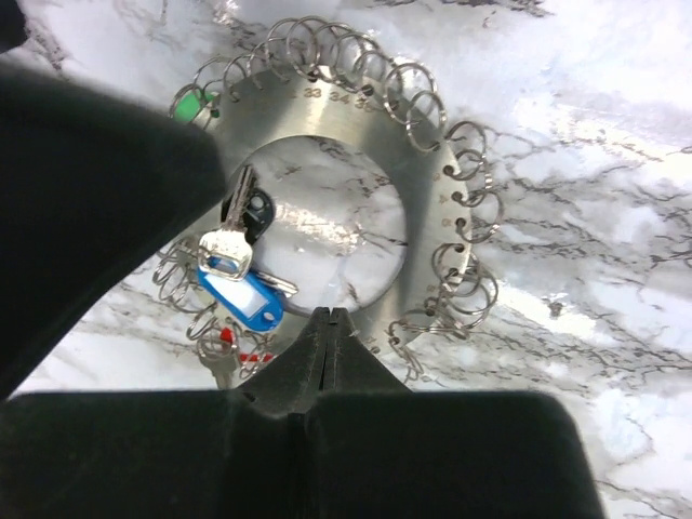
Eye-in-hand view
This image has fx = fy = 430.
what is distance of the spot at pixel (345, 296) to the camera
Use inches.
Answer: 8.1 in
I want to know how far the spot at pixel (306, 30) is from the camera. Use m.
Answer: 0.169 m
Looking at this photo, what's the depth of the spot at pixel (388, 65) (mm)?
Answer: 167 mm
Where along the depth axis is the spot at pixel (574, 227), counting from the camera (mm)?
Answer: 174 mm
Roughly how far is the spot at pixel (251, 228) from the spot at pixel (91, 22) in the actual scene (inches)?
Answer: 4.5 in
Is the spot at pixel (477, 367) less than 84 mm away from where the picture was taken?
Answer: no
